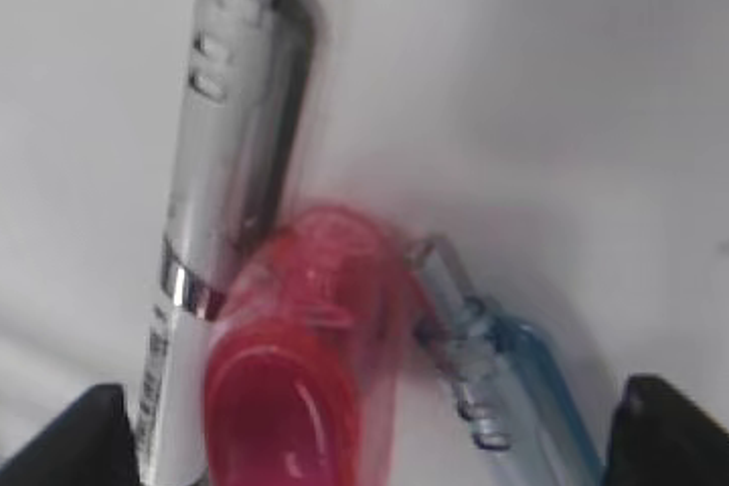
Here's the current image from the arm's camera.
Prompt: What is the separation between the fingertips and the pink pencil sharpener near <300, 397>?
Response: 1.2cm

